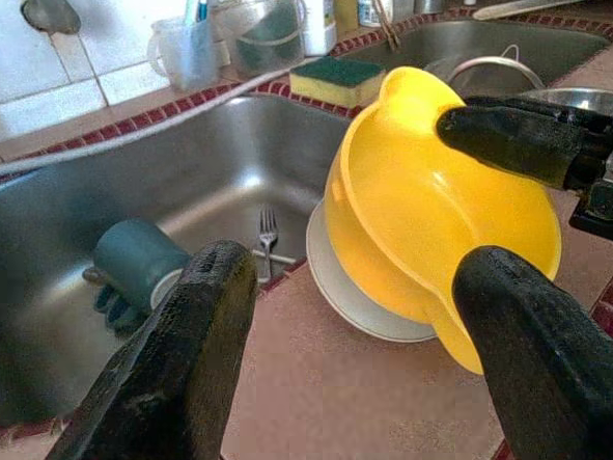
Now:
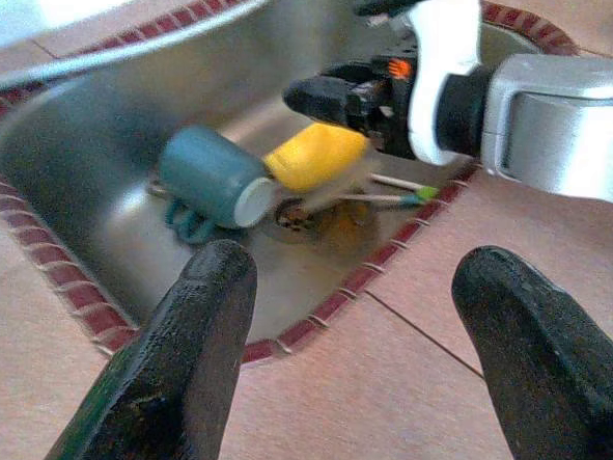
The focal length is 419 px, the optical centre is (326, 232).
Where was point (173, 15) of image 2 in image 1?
[117, 125]
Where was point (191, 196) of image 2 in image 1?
[120, 283]
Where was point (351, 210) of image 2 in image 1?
hidden
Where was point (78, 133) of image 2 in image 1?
[15, 226]
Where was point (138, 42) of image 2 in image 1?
[79, 147]
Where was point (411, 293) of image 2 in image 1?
hidden
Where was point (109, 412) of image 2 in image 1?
on the gripper
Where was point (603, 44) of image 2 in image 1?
hidden
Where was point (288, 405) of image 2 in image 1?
out of view
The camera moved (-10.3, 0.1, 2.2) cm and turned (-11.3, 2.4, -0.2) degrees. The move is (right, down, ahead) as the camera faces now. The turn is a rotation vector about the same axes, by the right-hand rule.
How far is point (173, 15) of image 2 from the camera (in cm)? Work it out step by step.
Match in image 1: (117, 125)
Lens distortion: small
With the camera's turn undone = (117, 125) rotated by (11.3, -2.4, 0.2) degrees = (78, 26)
Shift in x = 78 - 173 = -95 px
Pixels from centre = 78 - 326 = -248 px
Depth = (focal length × move right - pixels from centre × move ahead) / shift = (419 × (-10.3) - (-248) × 2.2) / (-95) = (-4315.7 - (-545.6)) / (-95) = -3770.1 / (-95) = 39.7 cm
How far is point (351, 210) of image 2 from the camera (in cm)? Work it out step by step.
Match in image 1: hidden, so can't triangulate
Depth by eye ≈ 43.1 cm
